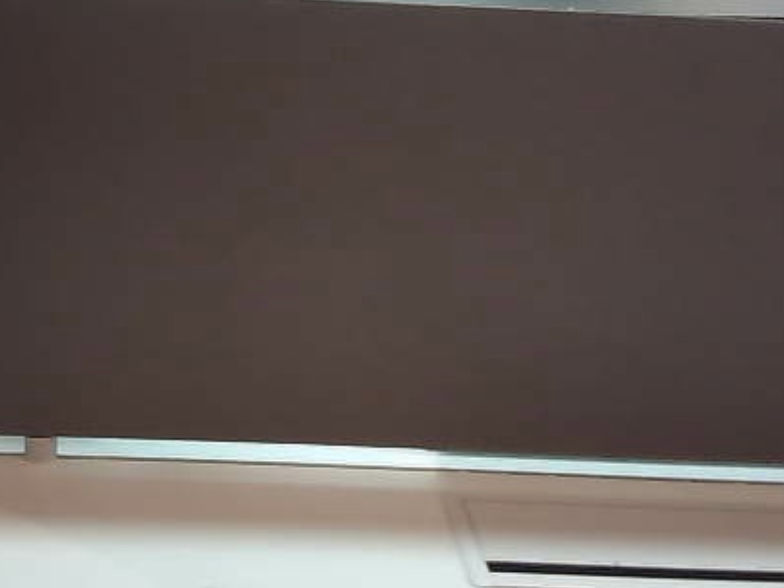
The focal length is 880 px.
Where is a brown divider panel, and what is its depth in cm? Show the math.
Position in the image: (417, 222)
Endpoints: (388, 445), (405, 7)
Size in pixels = sqrt((405 - 388)**2 + (445 - 7)**2) = 438 px
Actual size ~ 31.9 cm
Distance from the camera = focal length * actual size / size in pixels = 880 * 31.9 / 438 = 64.1 cm
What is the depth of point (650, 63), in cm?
58.5
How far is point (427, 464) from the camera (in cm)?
70.5
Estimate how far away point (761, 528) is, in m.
0.63
